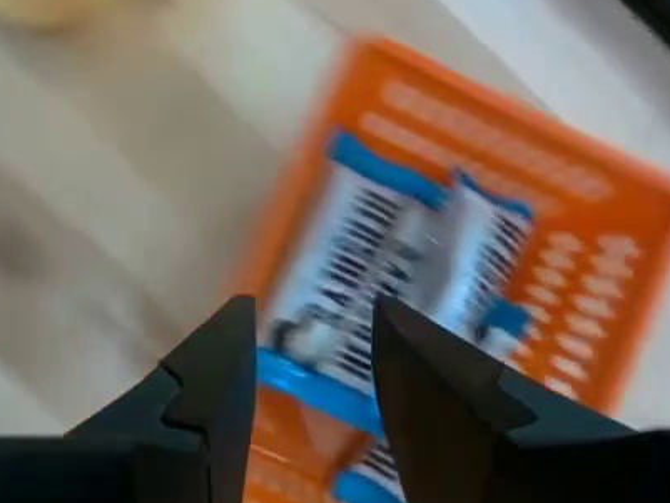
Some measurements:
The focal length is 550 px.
In which direction and by how much should the end effector translate sideways to align with the blue-and-white candy located at 386,254?
1. 0.029 m to the right 2. 0.029 m to the left
1.
How much more must the gripper move forward for its fingers to be level with the blue-and-white candy located at 386,254?
1. 0.118 m 2. 0.084 m
2.
